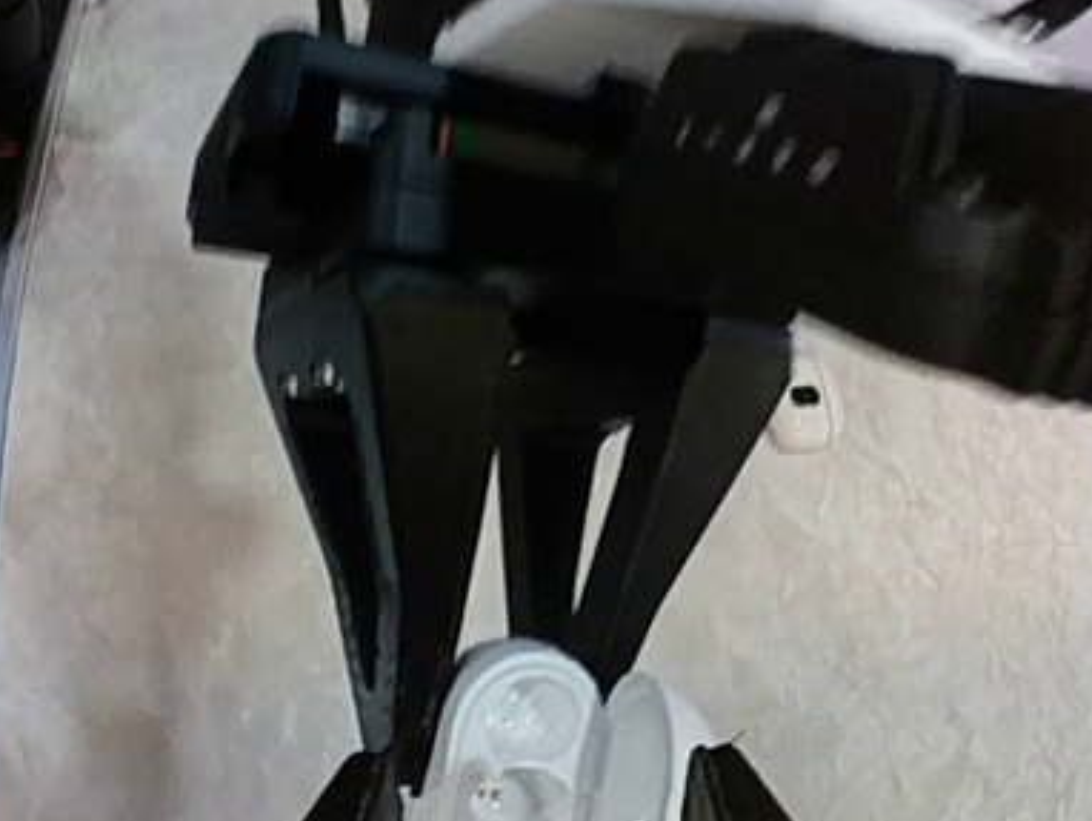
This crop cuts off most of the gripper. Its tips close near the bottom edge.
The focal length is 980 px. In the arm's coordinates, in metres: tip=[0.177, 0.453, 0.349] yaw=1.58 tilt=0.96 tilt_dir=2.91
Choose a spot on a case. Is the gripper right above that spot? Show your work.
Case: at (521, 799)
Spot straight below the gripper: (457, 787)
Error right in the image ≈ 0.010 m
Error up in the image ≈ -0.002 m
Image right, in the arm's axes = (cos(yaw), sin(yaw)) = (cos(1.58), sin(1.58)) = (-0.009, 1.000)
Image up, in the arm's axes = (-sin(yaw), cos(yaw)) = (-1.000, -0.009)
Move = error right × image right + error up × image up = 0.010 × (-0.009, 1.000) + (-0.002) × (-1.000, -0.009) = (0.002, 0.010) m
New position = tip + move = (0.177, 0.453) + (0.002, 0.010) = (0.179, 0.463) m
Length of the move = √(0.002² + 0.010²) = 0.010 m
Lined up (within 0.02 m)? 0.010 < 0.02, so yes
